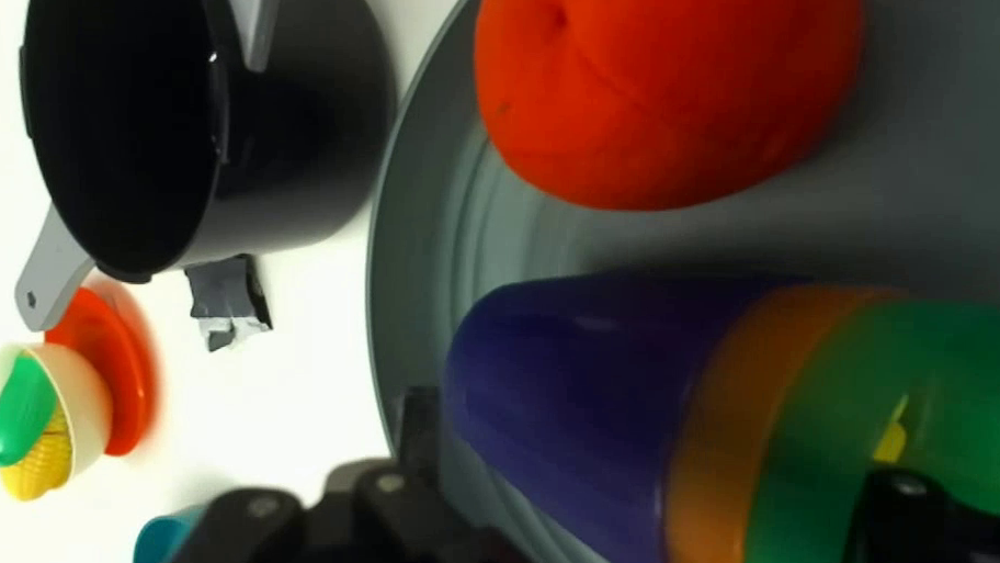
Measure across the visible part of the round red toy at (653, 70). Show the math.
Actual span ≈ 7.7 cm
Edge pixels: (474, 70), (855, 70)
Span in pixels = 855 - 474 = 381 px
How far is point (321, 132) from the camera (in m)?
0.252
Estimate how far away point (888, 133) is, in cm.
18.8
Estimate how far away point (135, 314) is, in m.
0.418
